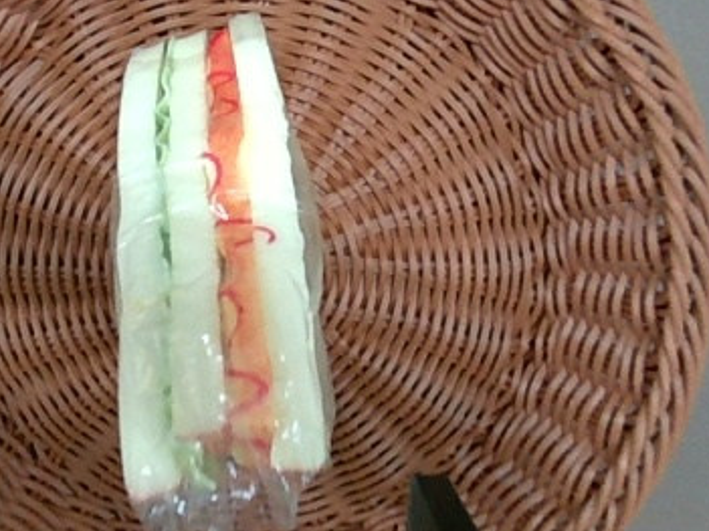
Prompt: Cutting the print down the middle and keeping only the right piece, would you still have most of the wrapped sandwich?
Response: no

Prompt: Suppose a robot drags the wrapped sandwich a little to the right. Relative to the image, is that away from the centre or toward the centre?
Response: toward the centre

